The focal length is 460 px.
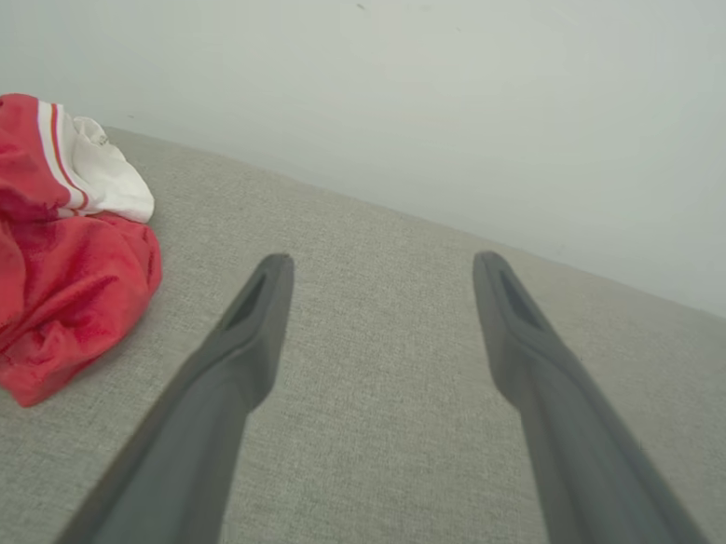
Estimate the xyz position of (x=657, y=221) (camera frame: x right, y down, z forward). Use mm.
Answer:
(418, -71, 612)

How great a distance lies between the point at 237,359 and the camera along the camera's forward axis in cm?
8.0

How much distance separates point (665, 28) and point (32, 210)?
2.050ft

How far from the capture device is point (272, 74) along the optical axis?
22.83 inches

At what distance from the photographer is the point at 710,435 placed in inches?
12.53

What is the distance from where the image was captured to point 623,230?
24.75 inches

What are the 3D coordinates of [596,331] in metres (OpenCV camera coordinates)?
(0.202, 0.052, 0.385)

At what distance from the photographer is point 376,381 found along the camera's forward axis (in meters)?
0.283

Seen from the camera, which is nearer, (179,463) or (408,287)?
(179,463)

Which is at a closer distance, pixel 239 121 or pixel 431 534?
pixel 431 534

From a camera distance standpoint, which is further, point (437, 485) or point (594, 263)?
point (594, 263)

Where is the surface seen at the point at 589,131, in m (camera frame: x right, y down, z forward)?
(0.293, -0.182, 0.558)

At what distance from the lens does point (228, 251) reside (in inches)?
13.57

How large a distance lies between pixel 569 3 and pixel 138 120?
585 millimetres

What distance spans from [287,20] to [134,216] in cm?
35.7

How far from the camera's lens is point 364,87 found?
0.571 m

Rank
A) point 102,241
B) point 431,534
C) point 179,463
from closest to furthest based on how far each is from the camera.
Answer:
point 179,463 → point 431,534 → point 102,241

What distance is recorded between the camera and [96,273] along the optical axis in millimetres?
252

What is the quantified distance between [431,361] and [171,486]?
255 mm

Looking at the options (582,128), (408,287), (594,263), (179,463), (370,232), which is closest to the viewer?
(179,463)

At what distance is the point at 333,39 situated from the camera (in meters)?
0.545

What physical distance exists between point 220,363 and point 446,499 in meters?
0.198

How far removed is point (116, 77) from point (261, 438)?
0.586 m
